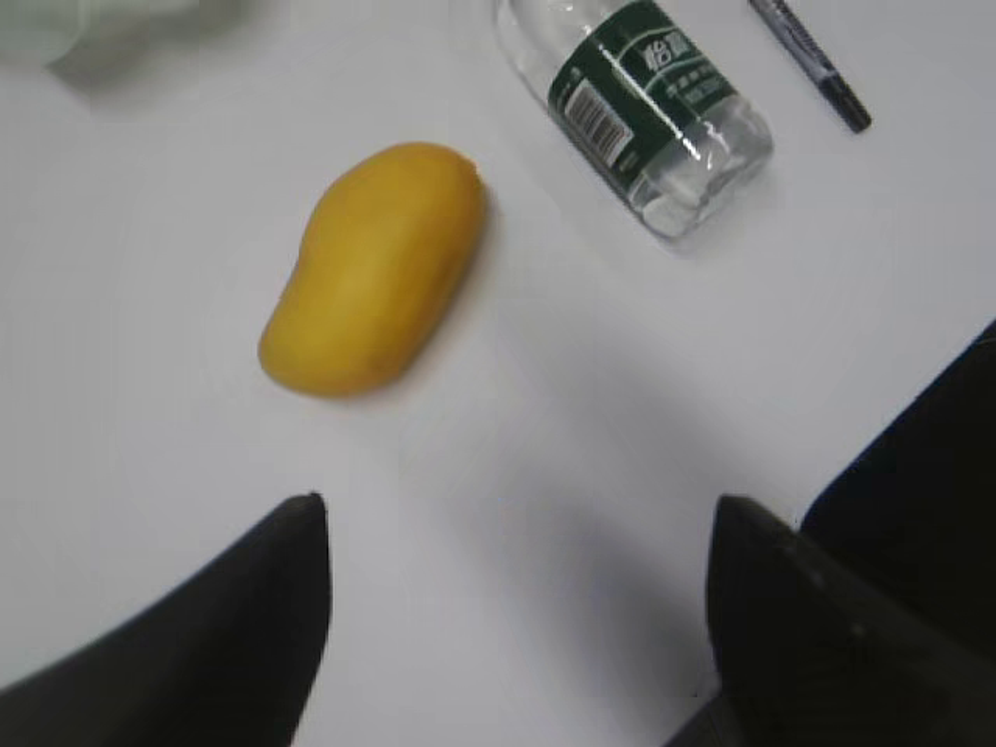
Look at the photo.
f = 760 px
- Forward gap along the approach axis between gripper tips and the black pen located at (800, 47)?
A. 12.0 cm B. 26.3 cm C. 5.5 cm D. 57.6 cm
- B. 26.3 cm
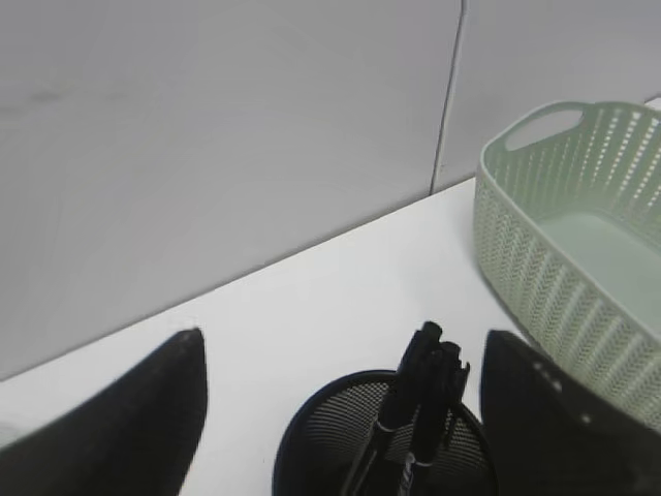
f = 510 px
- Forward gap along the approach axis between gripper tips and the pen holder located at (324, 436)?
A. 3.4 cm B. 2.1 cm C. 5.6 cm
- C. 5.6 cm
